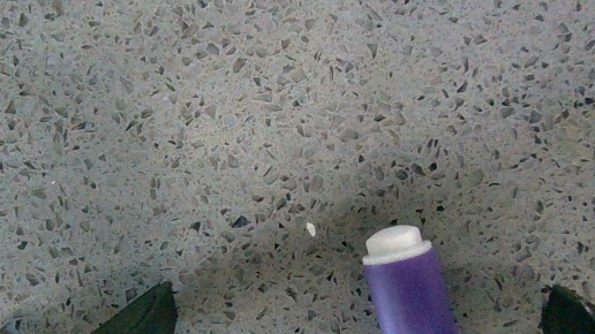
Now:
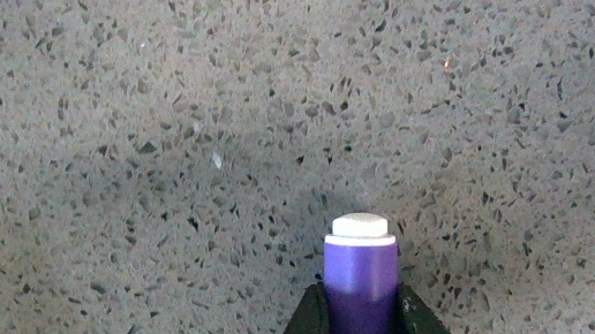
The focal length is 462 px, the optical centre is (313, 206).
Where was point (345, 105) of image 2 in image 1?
[434, 165]
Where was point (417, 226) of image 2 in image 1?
[515, 280]
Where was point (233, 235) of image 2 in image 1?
[332, 303]
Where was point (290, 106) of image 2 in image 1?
[379, 170]
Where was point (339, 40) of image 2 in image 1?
[423, 103]
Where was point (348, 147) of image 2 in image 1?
[441, 207]
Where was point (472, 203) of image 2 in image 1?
[567, 253]
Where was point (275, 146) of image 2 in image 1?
[367, 211]
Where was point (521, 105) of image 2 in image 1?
out of view
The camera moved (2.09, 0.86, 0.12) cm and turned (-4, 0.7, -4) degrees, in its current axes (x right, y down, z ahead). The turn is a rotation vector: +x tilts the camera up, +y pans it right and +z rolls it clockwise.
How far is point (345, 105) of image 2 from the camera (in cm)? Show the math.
Match in image 1: (434, 165)
Lens distortion: small
Without the rotation = (434, 165) rotated by (4, -0.7, 4) degrees = (433, 141)
Disparity in x = 433 - 345 = 88 px
Pixels from centre = 433 - 313 = 120 px
Depth = (focal length × move right - pixels from centre × move ahead) / disparity = (462 × 2.09 - 120 × 0.12) / 88 = (965.58 - 14.4) / 88 = 951.18 / 88 = 10.8 cm
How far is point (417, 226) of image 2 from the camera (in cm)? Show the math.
Match in image 1: (515, 280)
Lens distortion: small
Without the rotation = (515, 280) rotated by (4, -0.7, 4) degrees = (502, 260)
Disparity in x = 502 - 417 = 85 px
Pixels from centre = 502 - 313 = 189 px
Depth = (focal length × move right - pixels from centre × move ahead) / disparity = (462 × 2.09 - 189 × 0.12) / 85 = (965.58 - 22.68) / 85 = 942.9 / 85 = 11.1 cm
